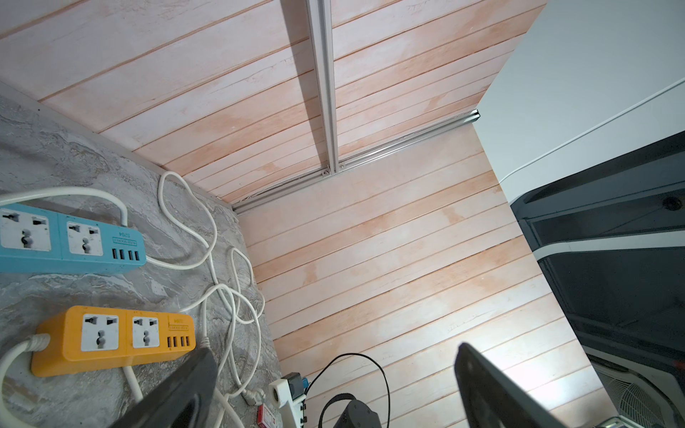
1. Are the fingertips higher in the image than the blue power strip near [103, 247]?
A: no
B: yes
A
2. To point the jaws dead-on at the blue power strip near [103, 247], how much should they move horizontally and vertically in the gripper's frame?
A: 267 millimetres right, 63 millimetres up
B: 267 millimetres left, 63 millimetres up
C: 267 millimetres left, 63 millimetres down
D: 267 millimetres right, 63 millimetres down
C
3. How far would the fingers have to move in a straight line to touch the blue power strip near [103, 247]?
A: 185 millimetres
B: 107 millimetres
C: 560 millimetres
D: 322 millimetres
D
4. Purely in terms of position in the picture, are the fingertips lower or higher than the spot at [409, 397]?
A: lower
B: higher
B
